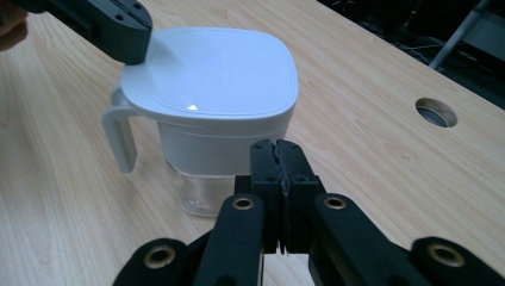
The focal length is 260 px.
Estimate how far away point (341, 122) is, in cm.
28.0
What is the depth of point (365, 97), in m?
0.311
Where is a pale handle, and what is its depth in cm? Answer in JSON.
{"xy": [114, 120], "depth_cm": 14.5}
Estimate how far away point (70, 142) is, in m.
0.226
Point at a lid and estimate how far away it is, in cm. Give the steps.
Location: (216, 73)
Opposite edges: (123, 77), (297, 77)
Apparent size = 297 - 123 = 174 px
Real size ≈ 8.2 cm
Depth = focal length * real size / apparent size = 260 * 8.2 / 174 = 12.3 cm
